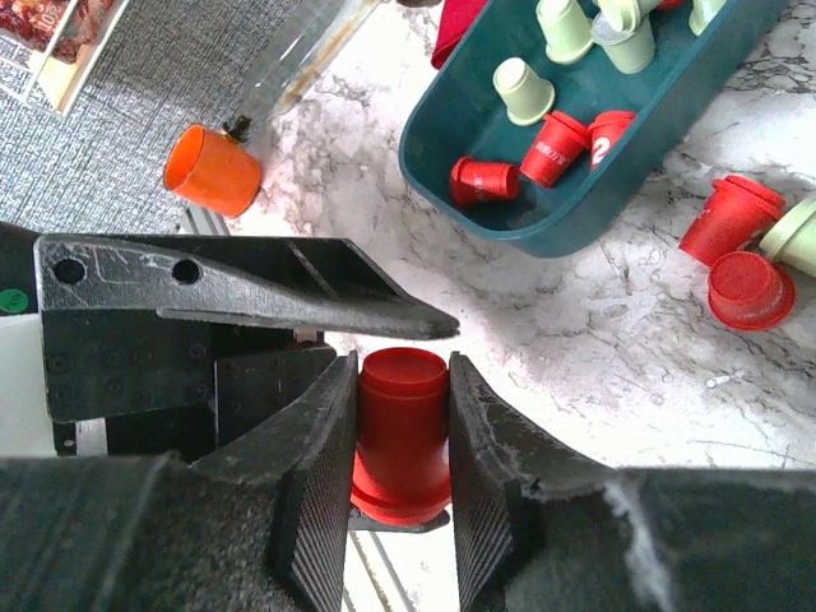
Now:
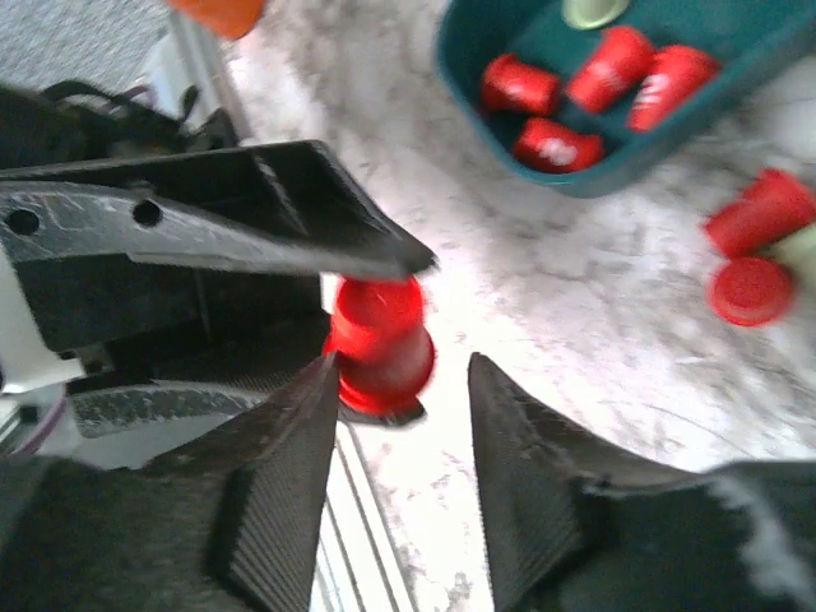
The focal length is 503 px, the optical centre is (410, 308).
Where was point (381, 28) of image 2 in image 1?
[358, 173]
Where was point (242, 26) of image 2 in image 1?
[244, 202]
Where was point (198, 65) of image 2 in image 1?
hidden
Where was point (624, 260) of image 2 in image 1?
[619, 303]
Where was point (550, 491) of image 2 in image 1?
on the gripper
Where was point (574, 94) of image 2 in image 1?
[528, 174]
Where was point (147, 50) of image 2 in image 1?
hidden
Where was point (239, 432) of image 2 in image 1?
on the gripper
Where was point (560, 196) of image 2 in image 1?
[542, 262]
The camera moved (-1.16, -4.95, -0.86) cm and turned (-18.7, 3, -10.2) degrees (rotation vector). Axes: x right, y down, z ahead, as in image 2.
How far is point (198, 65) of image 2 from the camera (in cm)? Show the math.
Same point in image 1: hidden, so can't triangulate
Estimated depth ≈ 57.3 cm
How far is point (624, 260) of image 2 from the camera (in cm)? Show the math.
Same point in image 1: (619, 303)
Lens distortion: small
Corrected for the turn = (619, 303) rotated by (18.7, -3, 10.2) degrees = (610, 172)
Shift in y = 172 - 260 = -88 px
Pixels from centre = 172 - 308 = -136 px
Depth = (focal length · move down - pixels from centre · move ahead) / shift = (503 · (-4.95) - (-136) · (-0.86)) / (-88) = (-2489.85 - 116.96) / (-88) = -2606.81 / (-88) = 29.6 cm
